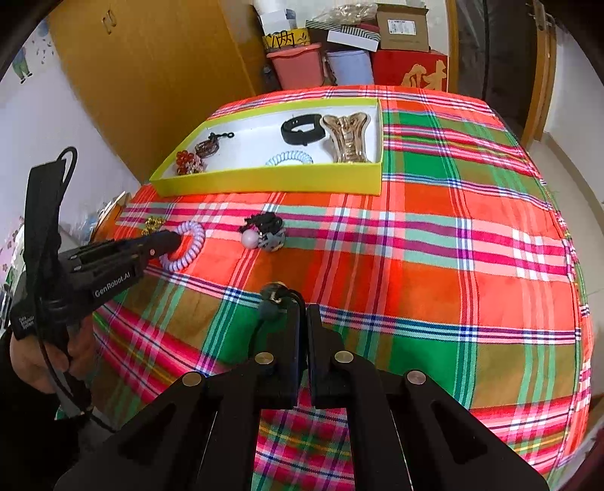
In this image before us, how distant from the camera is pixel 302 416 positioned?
111 mm

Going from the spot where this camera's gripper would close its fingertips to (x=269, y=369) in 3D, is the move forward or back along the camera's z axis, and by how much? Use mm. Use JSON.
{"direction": "back", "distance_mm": 57}

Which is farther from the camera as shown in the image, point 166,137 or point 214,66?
point 166,137

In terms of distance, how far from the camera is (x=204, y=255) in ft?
0.640

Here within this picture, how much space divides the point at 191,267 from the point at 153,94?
0.893 metres

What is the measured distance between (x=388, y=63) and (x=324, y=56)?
0.298 metres

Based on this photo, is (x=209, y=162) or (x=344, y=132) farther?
(x=209, y=162)

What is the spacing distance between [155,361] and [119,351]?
0.058 m

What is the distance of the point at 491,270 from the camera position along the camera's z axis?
0.127m

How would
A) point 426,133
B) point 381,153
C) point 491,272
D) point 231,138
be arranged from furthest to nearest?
point 231,138 → point 426,133 → point 381,153 → point 491,272

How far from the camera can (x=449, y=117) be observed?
0.788ft

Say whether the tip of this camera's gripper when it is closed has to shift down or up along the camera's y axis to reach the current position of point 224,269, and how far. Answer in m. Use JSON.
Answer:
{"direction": "up", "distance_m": 0.024}

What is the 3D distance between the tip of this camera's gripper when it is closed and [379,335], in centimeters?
4.8

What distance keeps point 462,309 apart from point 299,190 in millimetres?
167

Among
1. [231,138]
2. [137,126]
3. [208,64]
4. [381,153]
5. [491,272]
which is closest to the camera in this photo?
[491,272]

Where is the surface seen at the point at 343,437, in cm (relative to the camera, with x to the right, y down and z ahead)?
(2.4, 10.3, 9.9)

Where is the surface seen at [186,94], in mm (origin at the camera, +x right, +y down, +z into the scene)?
(-423, -589, 631)

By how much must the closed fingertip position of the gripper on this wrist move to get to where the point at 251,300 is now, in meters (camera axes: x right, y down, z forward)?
(-0.036, -0.003, 0.032)

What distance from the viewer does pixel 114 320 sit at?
0.587 feet

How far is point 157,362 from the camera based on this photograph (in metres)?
0.147

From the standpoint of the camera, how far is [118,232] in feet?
0.865

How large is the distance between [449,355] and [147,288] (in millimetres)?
257

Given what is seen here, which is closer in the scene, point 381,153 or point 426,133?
point 381,153

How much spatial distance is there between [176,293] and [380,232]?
6.90 inches

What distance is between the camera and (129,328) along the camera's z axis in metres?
0.171

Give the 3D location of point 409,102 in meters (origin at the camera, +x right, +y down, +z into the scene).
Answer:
(0.171, -0.237, 0.280)

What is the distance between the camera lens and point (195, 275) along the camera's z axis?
0.186m
